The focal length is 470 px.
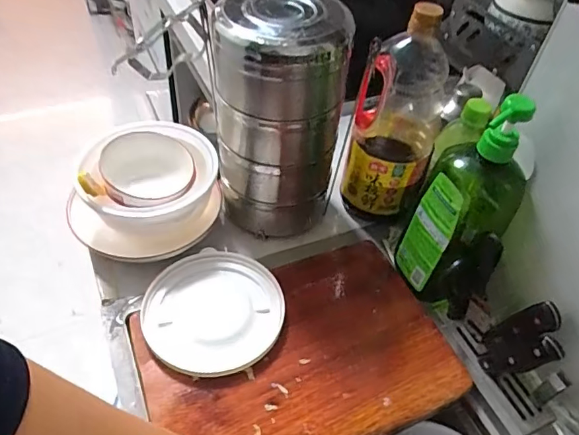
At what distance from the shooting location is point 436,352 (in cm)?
55.8

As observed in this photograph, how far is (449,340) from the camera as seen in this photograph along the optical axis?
577mm

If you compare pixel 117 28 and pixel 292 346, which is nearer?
pixel 292 346

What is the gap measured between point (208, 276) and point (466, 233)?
1.031ft

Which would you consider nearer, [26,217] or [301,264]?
[301,264]

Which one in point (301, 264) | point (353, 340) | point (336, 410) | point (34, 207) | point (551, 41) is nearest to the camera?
point (551, 41)

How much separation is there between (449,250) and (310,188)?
187 mm

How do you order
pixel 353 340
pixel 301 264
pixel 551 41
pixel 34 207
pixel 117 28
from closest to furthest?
pixel 551 41, pixel 353 340, pixel 301 264, pixel 34 207, pixel 117 28

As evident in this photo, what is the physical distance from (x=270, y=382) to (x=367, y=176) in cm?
29.1

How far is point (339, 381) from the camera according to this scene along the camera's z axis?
0.525m

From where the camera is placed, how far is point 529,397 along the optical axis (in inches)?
20.63

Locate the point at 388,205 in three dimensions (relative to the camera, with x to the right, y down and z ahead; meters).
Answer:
(0.140, -0.016, 0.664)

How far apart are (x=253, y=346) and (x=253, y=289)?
75 mm

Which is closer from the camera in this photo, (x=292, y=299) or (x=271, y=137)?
(x=271, y=137)

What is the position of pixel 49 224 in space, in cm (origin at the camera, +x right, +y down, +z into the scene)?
(-81.7, 2.4, 163.3)

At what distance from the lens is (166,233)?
1.993 ft

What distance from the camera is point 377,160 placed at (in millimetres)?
612

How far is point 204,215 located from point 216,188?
3.9cm

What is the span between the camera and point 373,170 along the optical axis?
0.621 metres

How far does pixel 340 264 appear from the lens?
0.634m

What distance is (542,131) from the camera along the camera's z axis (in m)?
0.464

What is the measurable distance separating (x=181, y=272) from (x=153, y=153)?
0.567ft

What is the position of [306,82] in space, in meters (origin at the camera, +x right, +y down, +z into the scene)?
(0.017, -0.137, 0.481)
